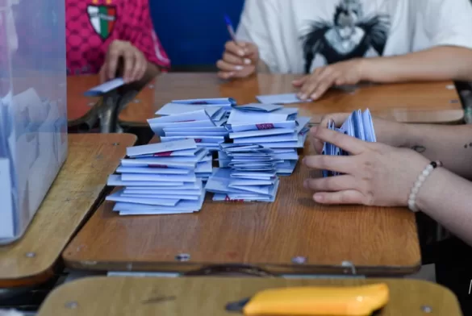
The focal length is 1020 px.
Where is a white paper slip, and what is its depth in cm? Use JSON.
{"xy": [164, 208], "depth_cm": 157.2}
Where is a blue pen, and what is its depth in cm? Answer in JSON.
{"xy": [230, 28], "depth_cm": 231.6}
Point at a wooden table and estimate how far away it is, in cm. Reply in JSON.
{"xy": [254, 236], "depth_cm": 148.8}
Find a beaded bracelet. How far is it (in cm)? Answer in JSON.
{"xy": [419, 184], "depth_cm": 156.3}
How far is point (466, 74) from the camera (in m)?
2.289
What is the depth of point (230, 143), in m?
1.711
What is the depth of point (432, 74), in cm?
226.3
